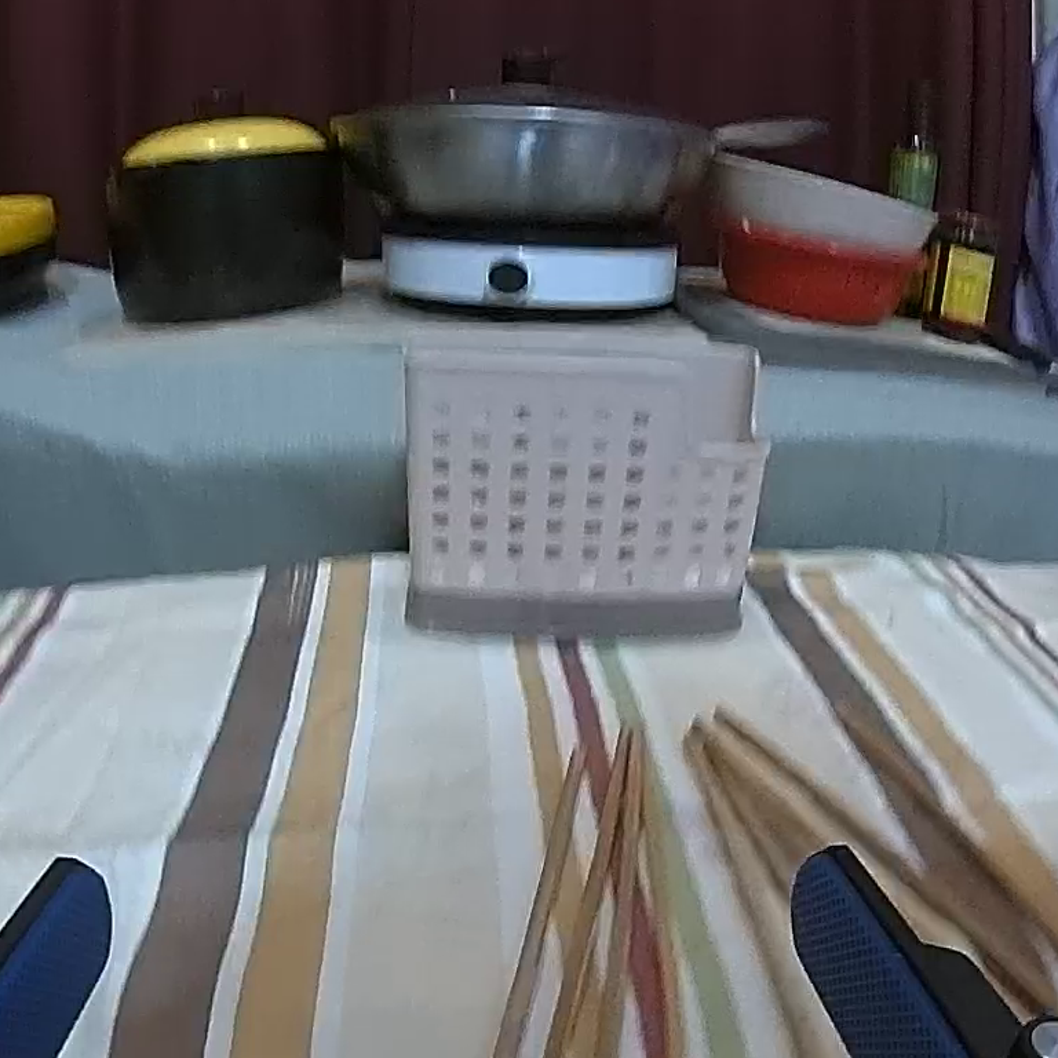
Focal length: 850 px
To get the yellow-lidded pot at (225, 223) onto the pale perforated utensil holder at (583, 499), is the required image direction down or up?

down

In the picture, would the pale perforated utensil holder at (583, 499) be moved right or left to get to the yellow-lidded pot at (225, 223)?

left

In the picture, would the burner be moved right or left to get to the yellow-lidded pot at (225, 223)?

left

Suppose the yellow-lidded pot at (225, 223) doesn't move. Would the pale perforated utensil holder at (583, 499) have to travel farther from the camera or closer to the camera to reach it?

farther

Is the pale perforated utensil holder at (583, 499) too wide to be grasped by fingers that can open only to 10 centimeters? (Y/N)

Y

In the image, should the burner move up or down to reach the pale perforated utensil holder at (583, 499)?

down

